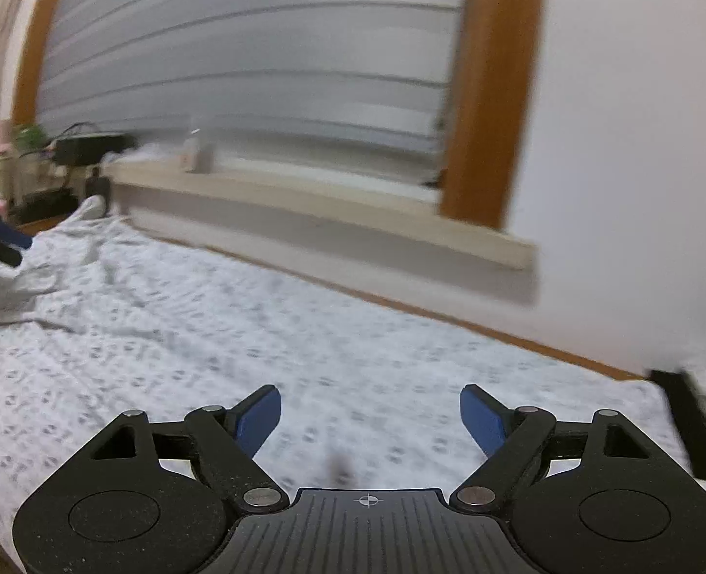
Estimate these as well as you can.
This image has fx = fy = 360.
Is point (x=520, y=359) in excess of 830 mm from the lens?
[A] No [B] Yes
[A] No
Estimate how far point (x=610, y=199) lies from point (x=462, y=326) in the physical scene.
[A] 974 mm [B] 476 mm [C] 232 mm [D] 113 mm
[C] 232 mm
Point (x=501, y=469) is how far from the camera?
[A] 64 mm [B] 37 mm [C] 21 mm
[A] 64 mm
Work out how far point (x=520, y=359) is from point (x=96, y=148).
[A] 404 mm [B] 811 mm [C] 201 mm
[B] 811 mm
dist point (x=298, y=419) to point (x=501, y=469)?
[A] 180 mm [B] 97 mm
[A] 180 mm
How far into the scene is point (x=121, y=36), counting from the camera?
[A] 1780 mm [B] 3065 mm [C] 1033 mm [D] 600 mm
[D] 600 mm
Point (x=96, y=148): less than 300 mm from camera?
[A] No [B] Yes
[A] No
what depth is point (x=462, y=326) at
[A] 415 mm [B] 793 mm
[A] 415 mm
